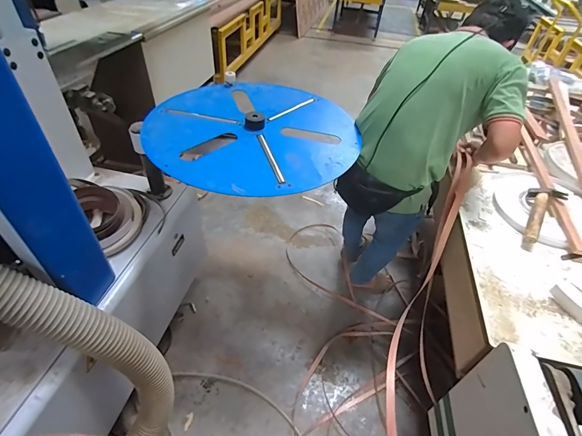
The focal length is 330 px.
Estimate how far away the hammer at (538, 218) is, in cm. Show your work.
Edge pixels: (533, 188), (533, 243)
Actual size across the view ≈ 17.6 cm
Size in pixels = 243 - 188 = 55 px
Depth = focal length * actual size / size in pixels = 330 * 17.6 / 55 = 105.6 cm
